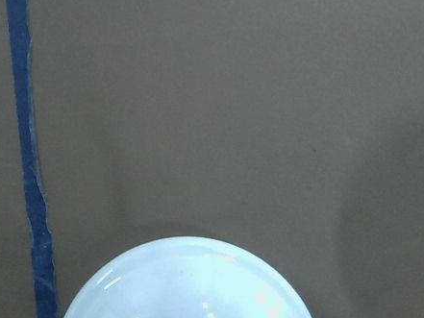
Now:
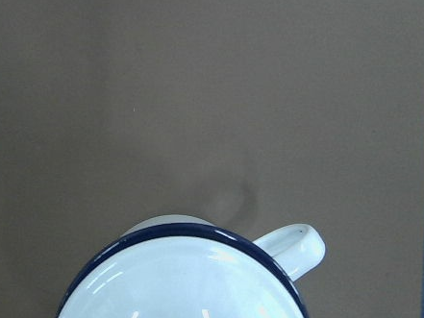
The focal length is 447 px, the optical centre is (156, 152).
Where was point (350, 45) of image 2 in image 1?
out of view
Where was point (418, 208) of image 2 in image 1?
out of view
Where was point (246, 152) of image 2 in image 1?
out of view
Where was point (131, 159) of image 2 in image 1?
out of view
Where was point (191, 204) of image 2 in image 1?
out of view
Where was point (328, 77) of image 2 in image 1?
out of view
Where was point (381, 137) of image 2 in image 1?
out of view
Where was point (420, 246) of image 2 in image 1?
out of view
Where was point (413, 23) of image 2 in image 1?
out of view
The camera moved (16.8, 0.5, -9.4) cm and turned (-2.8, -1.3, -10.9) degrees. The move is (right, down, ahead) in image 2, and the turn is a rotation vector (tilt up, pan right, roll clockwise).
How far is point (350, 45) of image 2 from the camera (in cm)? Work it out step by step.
Match in image 1: out of view, so can't triangulate
Depth by eye ≈ 29.1 cm
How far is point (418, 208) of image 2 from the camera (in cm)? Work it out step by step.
Match in image 1: out of view, so can't triangulate
Depth by eye ≈ 28.7 cm
